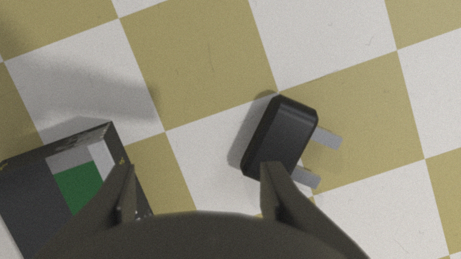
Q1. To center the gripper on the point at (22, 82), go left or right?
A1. left

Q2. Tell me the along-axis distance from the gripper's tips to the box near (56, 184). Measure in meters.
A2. 0.053 m

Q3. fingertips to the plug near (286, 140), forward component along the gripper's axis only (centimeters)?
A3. 6.3 cm

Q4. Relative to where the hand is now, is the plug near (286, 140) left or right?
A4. right

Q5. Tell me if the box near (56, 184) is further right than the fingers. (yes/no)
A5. no

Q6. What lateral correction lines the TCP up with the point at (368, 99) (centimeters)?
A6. right: 8.2 cm

